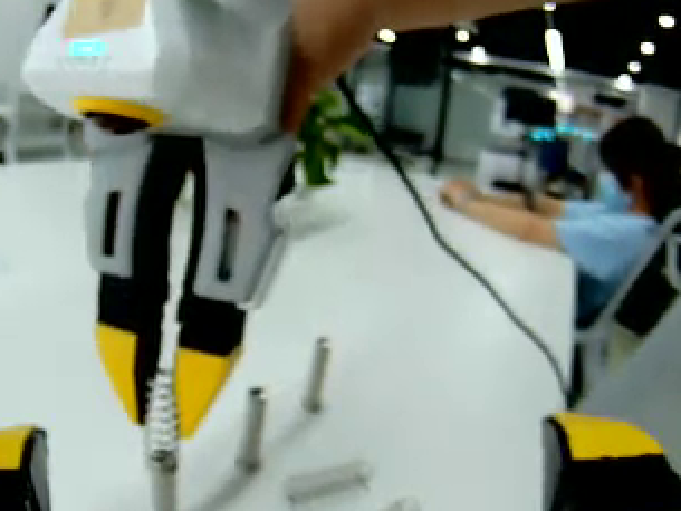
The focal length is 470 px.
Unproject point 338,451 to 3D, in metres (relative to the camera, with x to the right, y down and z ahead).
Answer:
(0.001, 0.132, 0.300)

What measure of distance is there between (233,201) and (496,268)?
67.4 centimetres

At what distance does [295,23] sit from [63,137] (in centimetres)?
330.4

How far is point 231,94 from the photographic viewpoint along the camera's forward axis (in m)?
0.124

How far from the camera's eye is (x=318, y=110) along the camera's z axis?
28.76 inches

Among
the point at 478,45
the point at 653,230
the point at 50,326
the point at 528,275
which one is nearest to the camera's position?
the point at 50,326

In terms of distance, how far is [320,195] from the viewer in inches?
44.57

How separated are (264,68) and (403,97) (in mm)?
5336

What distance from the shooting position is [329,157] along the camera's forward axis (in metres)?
0.864

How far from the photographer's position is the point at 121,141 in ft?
0.533

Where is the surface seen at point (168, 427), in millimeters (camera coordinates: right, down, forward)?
(-70, 74, 180)

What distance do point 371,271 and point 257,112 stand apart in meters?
0.536

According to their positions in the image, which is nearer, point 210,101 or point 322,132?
point 210,101

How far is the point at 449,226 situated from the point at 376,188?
37.3 cm

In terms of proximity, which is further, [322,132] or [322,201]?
[322,201]

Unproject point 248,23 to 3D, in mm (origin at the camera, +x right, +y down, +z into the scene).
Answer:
(-24, -62, 114)

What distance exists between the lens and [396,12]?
0.642 ft

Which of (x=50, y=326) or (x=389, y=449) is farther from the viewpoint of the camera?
(x=50, y=326)

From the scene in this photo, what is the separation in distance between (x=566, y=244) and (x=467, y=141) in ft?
16.014

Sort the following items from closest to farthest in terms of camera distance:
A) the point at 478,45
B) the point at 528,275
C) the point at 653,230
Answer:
1. the point at 528,275
2. the point at 653,230
3. the point at 478,45

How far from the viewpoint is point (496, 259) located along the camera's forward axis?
2.685 feet

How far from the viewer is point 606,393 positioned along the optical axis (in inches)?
13.69

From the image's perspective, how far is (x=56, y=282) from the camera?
1.452 feet
